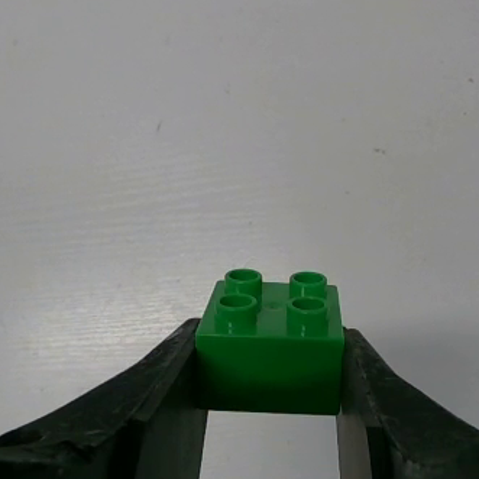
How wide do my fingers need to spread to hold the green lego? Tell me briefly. I'd say 3.2 centimeters.
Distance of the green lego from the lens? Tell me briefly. Close to 12.2 centimeters.
